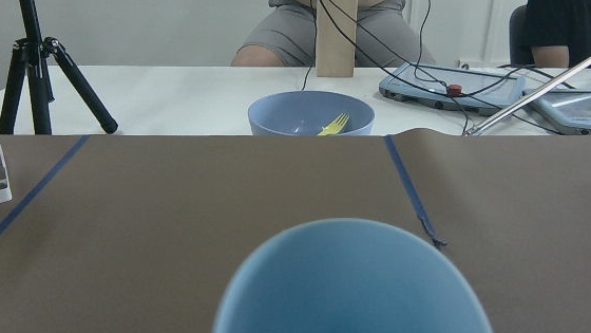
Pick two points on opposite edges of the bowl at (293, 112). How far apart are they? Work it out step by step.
Physical span ≈ 19.6 cm
Edges: (248, 113), (374, 113)
Apparent span = 374 − 248 = 126 px
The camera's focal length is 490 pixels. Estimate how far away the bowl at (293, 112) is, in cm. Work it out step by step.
Distance from the camera = focal length × physical span ÷ apparent span = 490 × 19.6 ÷ 126 = 76.2 cm
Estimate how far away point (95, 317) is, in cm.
35.8
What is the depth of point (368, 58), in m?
1.418
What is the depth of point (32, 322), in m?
0.352
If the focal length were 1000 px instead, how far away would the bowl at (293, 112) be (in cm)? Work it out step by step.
Distance from the camera = focal length × physical span ÷ apparent span = 1000 × 19.6 ÷ 126 = 155.6 cm
